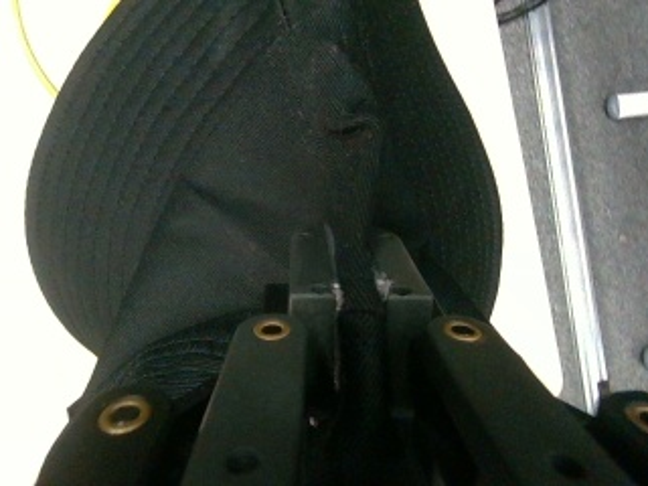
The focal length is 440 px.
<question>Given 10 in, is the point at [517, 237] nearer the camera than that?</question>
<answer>No</answer>
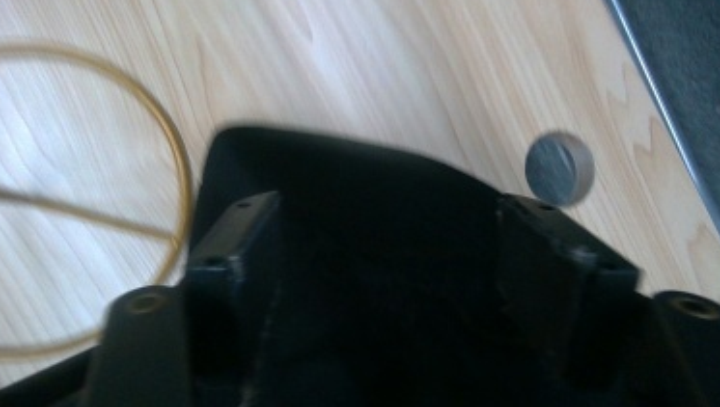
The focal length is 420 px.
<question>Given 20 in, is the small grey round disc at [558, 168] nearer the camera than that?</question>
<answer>Yes</answer>
